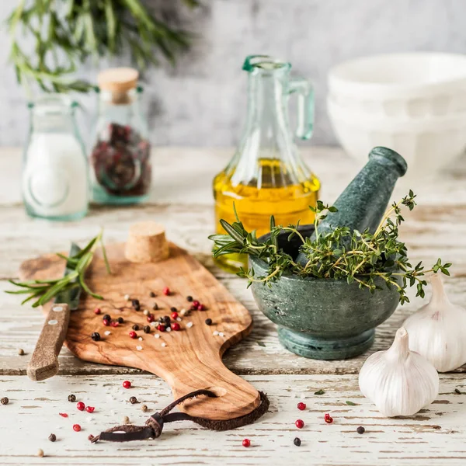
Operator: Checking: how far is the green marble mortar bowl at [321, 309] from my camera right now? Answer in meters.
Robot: 0.858 meters, roughly.
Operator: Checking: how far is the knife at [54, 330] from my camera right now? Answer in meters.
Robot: 0.901 meters, roughly.
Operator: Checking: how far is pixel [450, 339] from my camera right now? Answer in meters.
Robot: 0.875 meters, roughly.
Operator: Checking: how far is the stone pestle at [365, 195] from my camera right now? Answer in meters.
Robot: 0.907 meters, roughly.
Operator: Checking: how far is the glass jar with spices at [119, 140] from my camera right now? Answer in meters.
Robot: 1.204 meters, roughly.
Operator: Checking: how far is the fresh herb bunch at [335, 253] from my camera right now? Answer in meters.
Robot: 0.838 meters, roughly.
